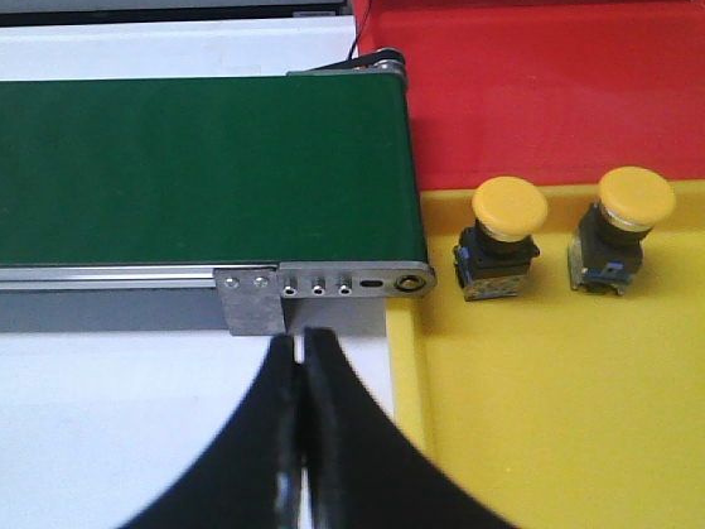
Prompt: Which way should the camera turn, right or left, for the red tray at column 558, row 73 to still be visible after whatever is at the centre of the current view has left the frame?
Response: right

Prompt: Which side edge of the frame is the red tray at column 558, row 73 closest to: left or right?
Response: right

